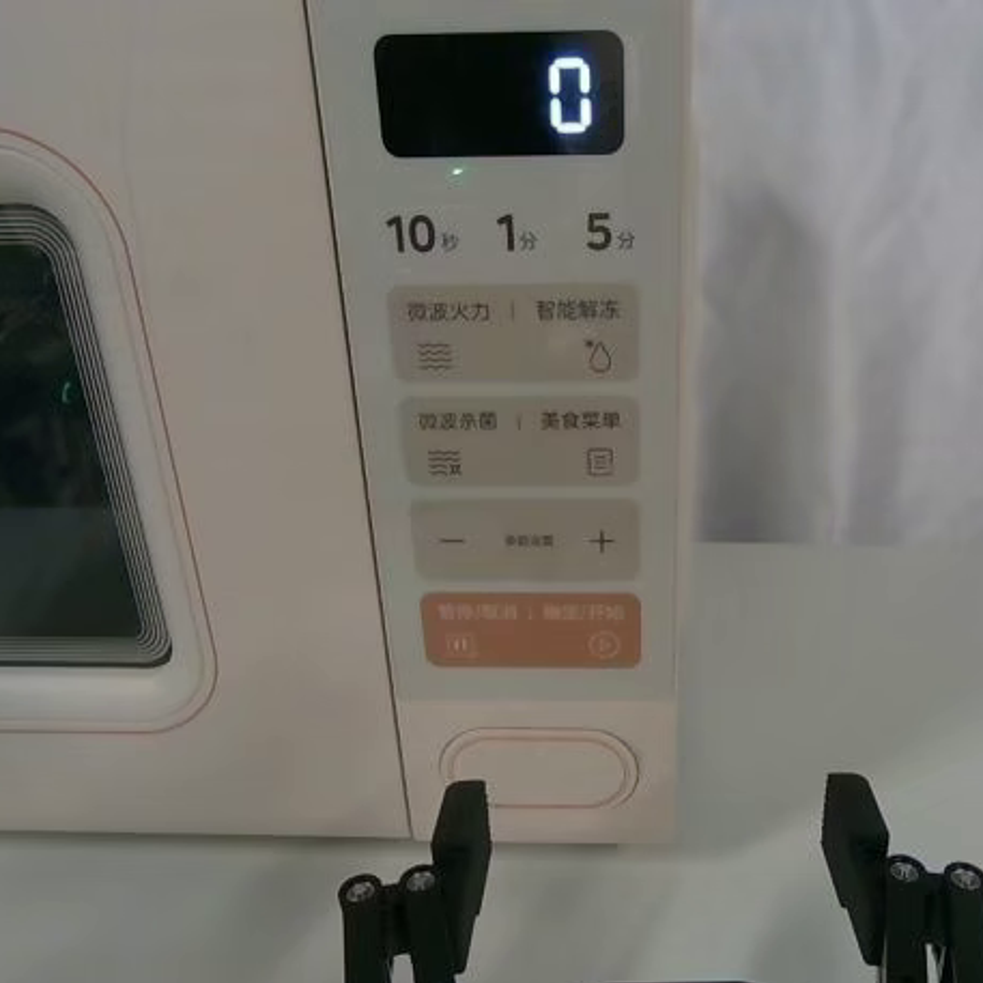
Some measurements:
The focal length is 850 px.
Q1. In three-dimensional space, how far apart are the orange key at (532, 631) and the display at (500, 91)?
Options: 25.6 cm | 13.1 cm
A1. 13.1 cm

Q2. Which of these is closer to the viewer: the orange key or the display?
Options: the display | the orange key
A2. the display

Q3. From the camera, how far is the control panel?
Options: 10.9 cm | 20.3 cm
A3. 20.3 cm

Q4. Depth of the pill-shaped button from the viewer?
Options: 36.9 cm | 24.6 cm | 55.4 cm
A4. 24.6 cm

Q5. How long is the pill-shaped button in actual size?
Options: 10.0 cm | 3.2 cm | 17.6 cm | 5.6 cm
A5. 5.6 cm

